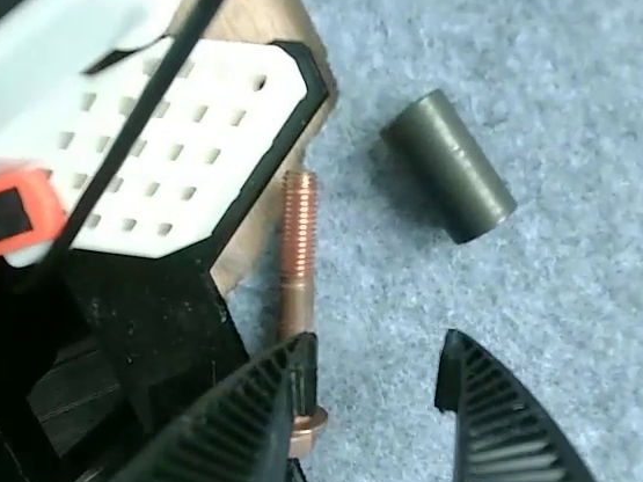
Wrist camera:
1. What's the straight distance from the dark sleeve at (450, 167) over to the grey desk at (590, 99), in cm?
4.1 cm
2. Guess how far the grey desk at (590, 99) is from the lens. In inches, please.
5.0 in
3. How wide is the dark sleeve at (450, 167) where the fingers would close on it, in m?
0.016 m
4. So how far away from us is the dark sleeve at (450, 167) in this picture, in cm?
12.0 cm
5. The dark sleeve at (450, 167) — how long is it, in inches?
1.3 in
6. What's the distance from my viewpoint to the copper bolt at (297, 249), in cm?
13.5 cm
